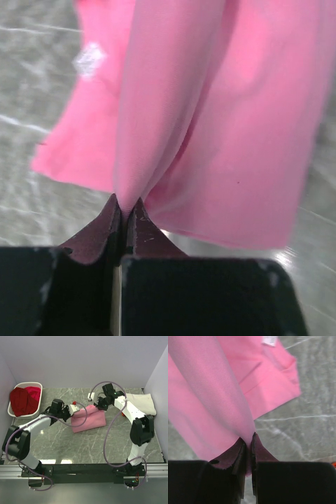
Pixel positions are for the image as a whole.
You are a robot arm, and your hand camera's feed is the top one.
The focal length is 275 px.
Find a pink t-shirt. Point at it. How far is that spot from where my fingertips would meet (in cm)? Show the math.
Where the fingertips would meet: at (129, 202), depth ~ 14.9 cm
Pink t-shirt: at (232, 119), depth ~ 21.6 cm
Forward = object depth - fingertip depth = 21.6 - 14.9 = 6.7 cm
Right of the fingertips ~ 7.9 cm
Down from the fingertips ~ -5.7 cm
Straight-line distance = sqrt(forward**2 + right**2 + down**2) = sqrt(6.7**2 + 7.9**2 + (-5.7)**2) = 11.8 cm
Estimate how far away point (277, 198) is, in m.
0.216
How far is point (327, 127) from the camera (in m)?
0.216
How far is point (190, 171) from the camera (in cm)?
21.8
